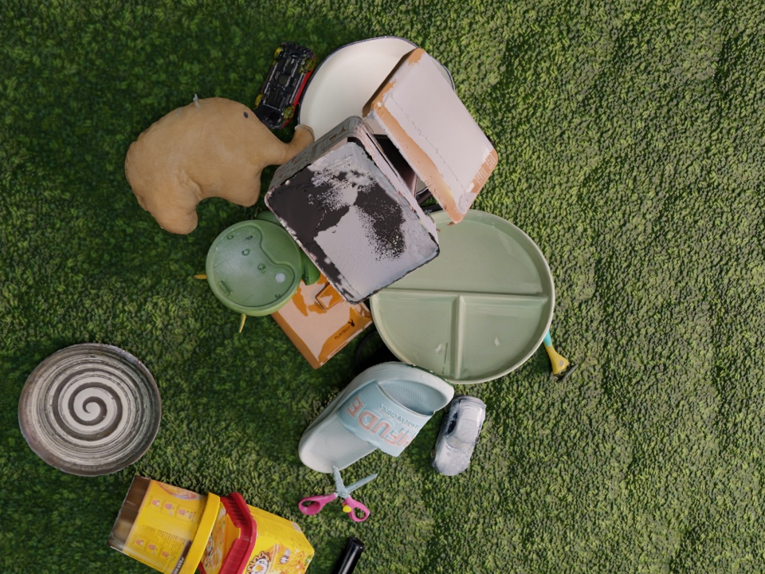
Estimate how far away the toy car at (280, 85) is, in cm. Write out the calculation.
Edges: (301, 45), (268, 128)
True size parallel to the image plane ≈ 10.9 cm
Size in the image = √((301 - 268)² + (128 - 45)²) = 89 px
Focal length ≈ 730 px
Depth = focal length · true size / size in the image = 730 · 10.9 / 89 = 89.4 cm
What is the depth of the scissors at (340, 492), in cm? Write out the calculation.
Edges: (299, 501), (369, 514)
True size parallel to the image plane ≈ 9.7 cm
Size in the image = √((369 - 299)² + (514 - 501)²) = 71 px
Depth = focal length · true size / size in the image = 730 · 9.7 / 71 = 99.7 cm
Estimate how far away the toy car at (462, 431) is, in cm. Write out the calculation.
Edges: (471, 396), (444, 475)
True size parallel to the image plane ≈ 11.8 cm
Size in the image = √((471 - 444)² + (475 - 396)²) = 83 px
Depth = focal length · true size / size in the image = 730 · 11.8 / 83 = 103.8 cm
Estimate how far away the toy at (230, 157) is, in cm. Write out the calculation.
Edges: (156, 221), (309, 127)
True size parallel to the image plane ≈ 21.2 cm
Size in the image = √((309 - 156)² + (221 - 127)²) = 180 px
Depth = focal length · true size / size in the image = 730 · 21.2 / 180 = 86.0 cm
